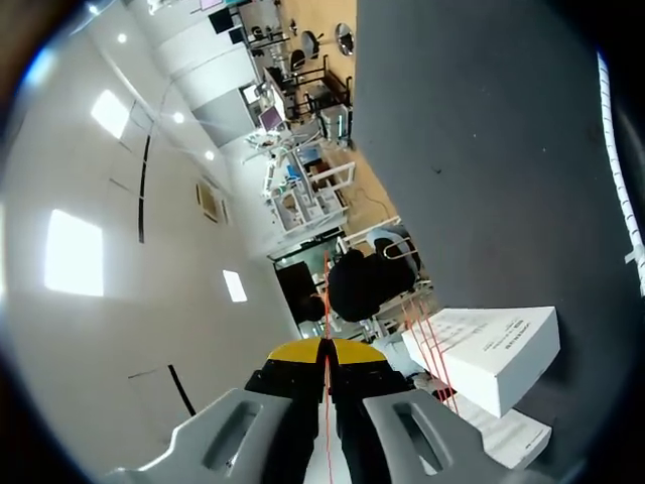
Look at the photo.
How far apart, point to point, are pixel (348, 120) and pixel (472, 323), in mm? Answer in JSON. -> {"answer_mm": 2420}
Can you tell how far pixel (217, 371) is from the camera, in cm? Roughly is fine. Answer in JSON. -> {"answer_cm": 199}
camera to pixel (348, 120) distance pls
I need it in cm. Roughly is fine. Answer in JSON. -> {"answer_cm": 210}
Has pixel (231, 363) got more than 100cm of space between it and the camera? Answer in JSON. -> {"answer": true}
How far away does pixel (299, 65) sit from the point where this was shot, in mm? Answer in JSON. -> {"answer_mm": 1301}
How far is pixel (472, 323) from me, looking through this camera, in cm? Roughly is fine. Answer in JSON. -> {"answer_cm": 23}
